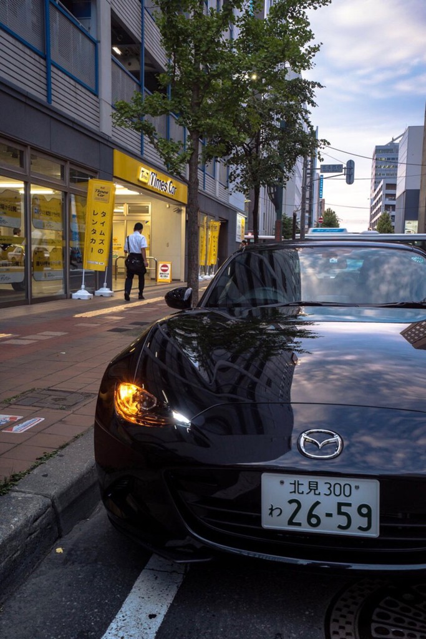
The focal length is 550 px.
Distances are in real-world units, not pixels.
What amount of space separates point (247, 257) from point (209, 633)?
228 centimetres

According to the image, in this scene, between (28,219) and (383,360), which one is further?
(28,219)

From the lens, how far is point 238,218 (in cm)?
3322

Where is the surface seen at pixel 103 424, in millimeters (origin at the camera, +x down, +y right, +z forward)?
(408, -429, 2135)

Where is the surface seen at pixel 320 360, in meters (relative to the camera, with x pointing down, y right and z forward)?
(0.16, 0.43, 2.15)

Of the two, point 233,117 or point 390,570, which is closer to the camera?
point 390,570

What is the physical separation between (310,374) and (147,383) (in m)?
0.62

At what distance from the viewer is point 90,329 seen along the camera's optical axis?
7.87 meters

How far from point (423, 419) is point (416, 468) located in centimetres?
20

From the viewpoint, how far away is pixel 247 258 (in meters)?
3.51

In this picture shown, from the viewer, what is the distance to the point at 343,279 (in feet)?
10.7

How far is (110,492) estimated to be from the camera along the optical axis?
2.02 m

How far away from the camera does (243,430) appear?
5.91 feet

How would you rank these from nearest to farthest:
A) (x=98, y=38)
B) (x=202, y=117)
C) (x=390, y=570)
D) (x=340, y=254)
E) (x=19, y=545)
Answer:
1. (x=390, y=570)
2. (x=19, y=545)
3. (x=340, y=254)
4. (x=202, y=117)
5. (x=98, y=38)

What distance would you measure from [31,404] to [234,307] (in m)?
1.82

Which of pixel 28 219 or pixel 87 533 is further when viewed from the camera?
pixel 28 219

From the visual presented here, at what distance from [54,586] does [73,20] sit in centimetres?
1261

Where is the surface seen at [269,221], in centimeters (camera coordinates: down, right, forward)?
(-1270, 734, 7056)

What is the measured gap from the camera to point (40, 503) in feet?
7.79

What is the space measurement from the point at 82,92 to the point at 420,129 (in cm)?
7630

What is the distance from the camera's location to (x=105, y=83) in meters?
13.4

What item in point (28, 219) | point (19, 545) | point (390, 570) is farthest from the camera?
point (28, 219)

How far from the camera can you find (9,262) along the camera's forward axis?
998 centimetres
